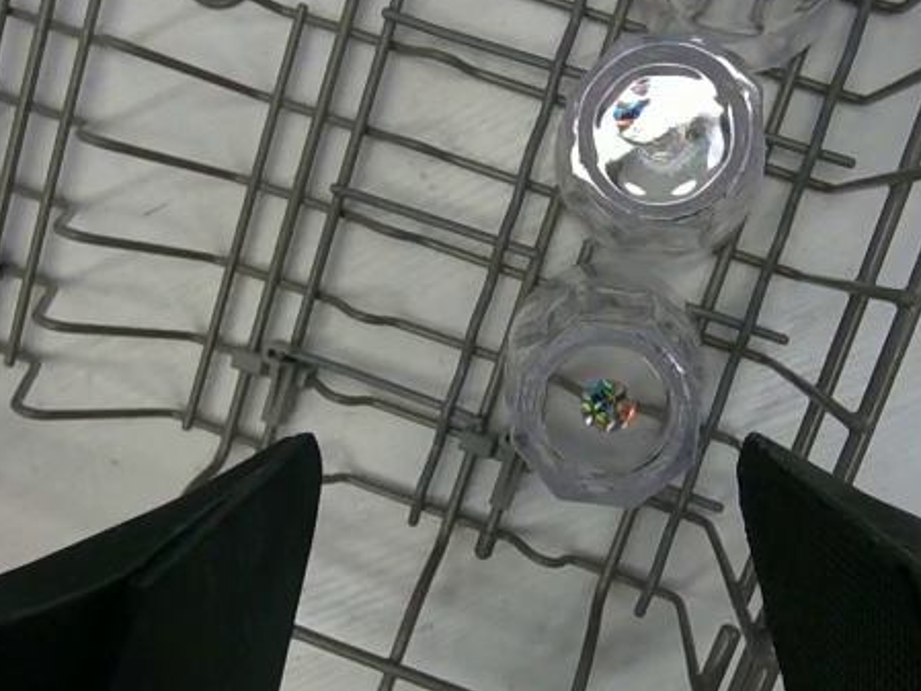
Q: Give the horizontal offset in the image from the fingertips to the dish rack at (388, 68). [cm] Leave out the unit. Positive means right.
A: -4.6
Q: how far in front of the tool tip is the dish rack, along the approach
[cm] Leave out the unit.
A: 15.7
